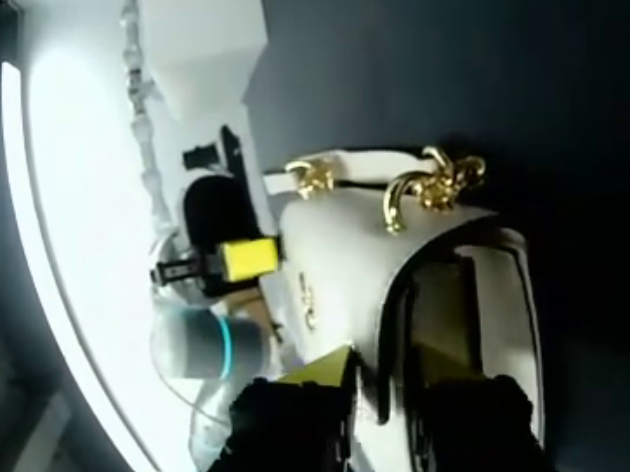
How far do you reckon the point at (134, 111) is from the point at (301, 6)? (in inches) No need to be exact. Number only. 75
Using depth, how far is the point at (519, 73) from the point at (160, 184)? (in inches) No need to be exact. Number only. 81
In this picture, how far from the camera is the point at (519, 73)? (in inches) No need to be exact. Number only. 4
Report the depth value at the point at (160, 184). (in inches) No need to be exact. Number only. 75
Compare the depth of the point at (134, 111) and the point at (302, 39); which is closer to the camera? point at (302, 39)
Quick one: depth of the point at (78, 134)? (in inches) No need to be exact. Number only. 96
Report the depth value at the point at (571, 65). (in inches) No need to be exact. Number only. 3
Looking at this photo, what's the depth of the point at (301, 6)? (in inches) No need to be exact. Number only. 10
